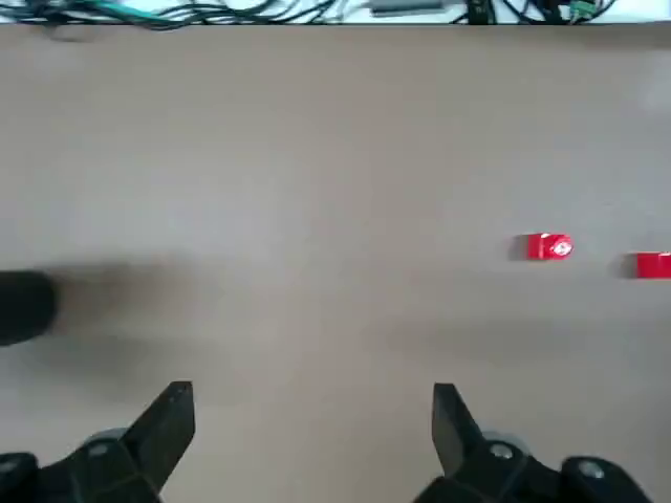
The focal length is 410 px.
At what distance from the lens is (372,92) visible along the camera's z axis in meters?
0.54

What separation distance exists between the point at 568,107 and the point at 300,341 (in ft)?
1.54

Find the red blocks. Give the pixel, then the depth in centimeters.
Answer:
(549, 246), 49.3 centimeters

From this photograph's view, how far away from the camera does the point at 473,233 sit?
0.53 meters

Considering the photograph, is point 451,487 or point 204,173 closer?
point 451,487

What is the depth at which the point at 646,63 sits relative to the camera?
0.52 meters

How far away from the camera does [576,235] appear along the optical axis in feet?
1.74

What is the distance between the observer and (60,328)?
560 millimetres

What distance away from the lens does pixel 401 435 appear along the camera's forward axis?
0.54 m

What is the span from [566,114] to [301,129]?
1.142ft

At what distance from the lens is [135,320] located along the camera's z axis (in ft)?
1.82

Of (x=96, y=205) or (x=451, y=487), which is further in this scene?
(x=96, y=205)

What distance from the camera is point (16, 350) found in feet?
1.85

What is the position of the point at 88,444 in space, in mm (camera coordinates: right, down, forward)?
(-60, 45, 97)

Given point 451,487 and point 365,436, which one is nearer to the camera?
point 451,487

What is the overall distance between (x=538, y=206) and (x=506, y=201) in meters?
0.04

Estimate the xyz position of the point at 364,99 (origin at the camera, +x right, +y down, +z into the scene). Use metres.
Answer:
(0.036, -0.210, 0.538)

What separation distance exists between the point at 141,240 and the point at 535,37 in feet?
1.94
